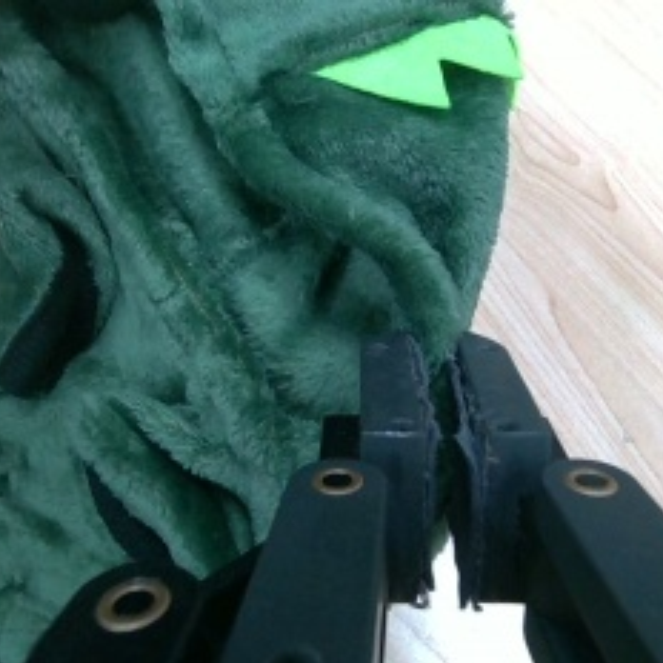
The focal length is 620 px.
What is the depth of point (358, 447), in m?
0.08
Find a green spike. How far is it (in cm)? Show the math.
Location: (395, 72)
Edge pixels: (408, 39), (433, 106)
Apparent size = sqrt((433 - 408)^2 + (106 - 39)^2) = 72 px
True size: about 1.1 cm
Distance = focal length * true size / apparent size = 620 * 1.1 / 72 = 9.5 cm
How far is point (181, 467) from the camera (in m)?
0.12
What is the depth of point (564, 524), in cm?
6.3
